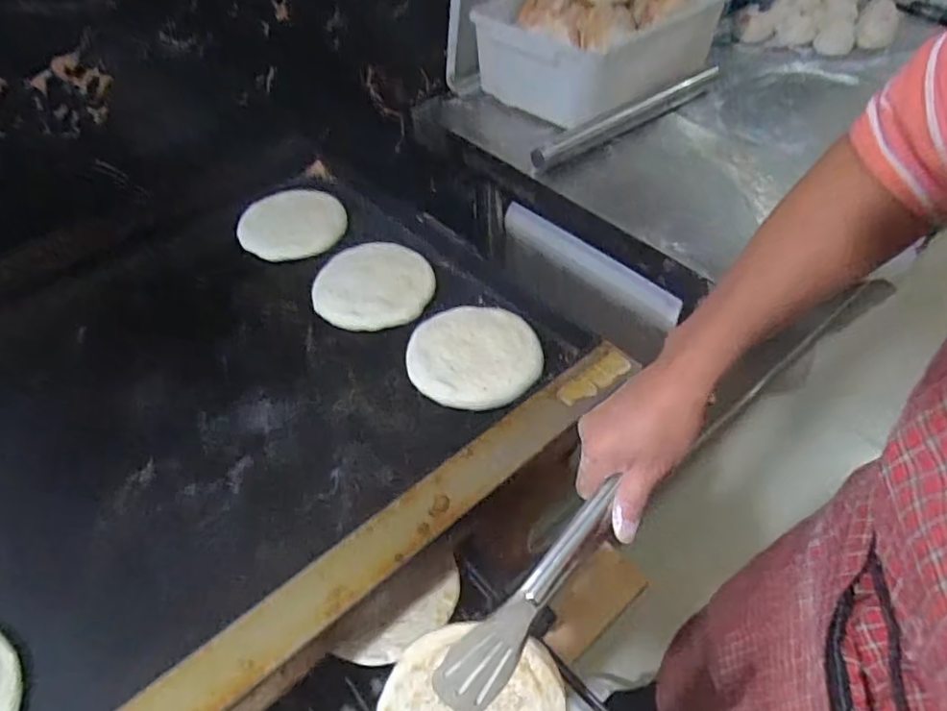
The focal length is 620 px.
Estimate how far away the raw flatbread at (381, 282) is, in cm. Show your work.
Opposite edges: (311, 286), (436, 286)
Physical size ≈ 13.4 cm
Size in pixels = 436 - 311 = 125 px
Distance from the camera = focal length · physical size / size in pixels = 620 · 13.4 / 125 = 66.5 cm
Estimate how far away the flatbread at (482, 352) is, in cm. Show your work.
Opposite edges: (404, 358), (544, 358)
Physical size ≈ 13.3 cm
Size in pixels = 544 - 404 = 140 px
Distance from the camera = focal length · physical size / size in pixels = 620 · 13.3 / 140 = 58.9 cm
